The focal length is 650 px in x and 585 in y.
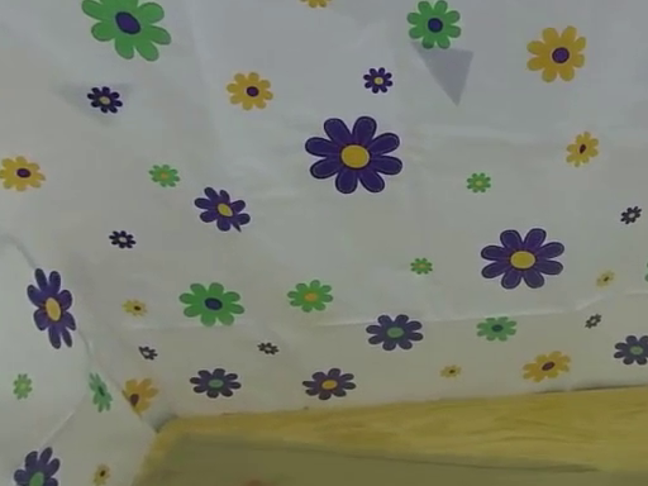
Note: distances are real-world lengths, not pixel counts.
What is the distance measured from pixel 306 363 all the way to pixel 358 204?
285 millimetres

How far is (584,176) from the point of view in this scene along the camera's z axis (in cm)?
67.2

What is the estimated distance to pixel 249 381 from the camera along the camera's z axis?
3.066ft

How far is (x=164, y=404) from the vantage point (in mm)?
998

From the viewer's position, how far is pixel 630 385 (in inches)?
34.45

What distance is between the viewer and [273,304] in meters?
0.83

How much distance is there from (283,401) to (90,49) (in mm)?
546

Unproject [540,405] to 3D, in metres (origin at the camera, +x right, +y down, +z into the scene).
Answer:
(0.301, 0.258, 0.871)

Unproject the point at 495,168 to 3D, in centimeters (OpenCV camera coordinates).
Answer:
(18.1, -9.0, 67.7)

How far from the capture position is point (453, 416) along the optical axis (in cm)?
88.9

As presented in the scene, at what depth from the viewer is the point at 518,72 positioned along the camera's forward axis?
60.9 centimetres

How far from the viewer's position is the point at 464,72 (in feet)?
2.04

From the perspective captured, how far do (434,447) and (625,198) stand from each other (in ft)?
1.43

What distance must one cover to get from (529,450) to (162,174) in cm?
57.2

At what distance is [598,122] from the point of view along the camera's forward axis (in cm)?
63.3

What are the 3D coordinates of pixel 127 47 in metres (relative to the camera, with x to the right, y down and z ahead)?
(-0.169, -0.196, 0.655)

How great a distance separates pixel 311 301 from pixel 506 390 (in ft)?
1.07
